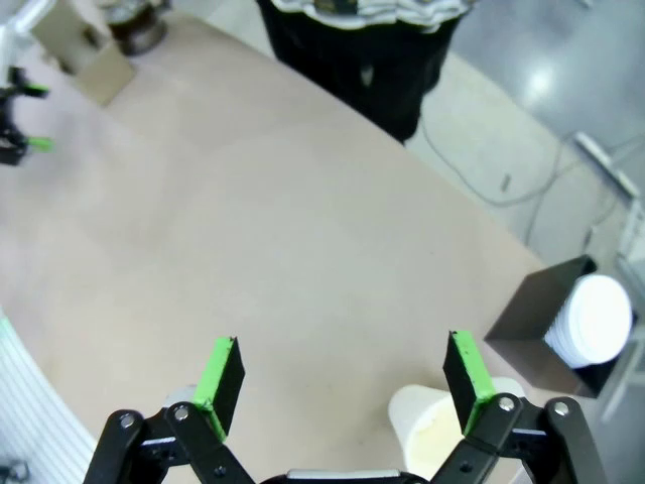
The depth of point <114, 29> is 45.2 centimeters.
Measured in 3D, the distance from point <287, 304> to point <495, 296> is 27.1 centimeters.
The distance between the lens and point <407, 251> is 45.6 centimeters.
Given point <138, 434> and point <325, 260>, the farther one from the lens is point <325, 260>.
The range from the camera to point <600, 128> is 154.2 centimeters.
